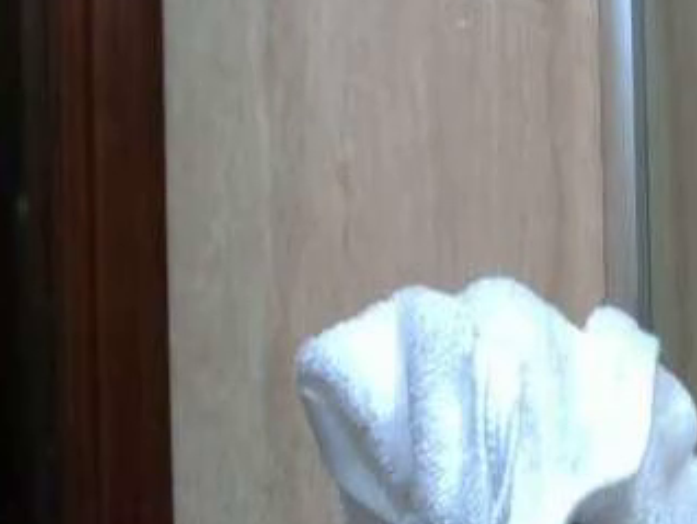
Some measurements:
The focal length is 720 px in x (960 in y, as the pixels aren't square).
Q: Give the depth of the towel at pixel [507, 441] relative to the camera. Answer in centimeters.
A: Roughly 18.5 centimeters.
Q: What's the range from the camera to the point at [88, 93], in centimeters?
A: Roughly 46.0 centimeters.
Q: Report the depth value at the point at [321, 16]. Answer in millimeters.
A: Roughly 568 millimeters.
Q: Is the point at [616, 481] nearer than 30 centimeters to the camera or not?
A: Yes.
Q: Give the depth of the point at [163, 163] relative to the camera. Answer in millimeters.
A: Roughly 474 millimeters.
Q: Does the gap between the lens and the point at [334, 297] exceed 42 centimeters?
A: Yes.
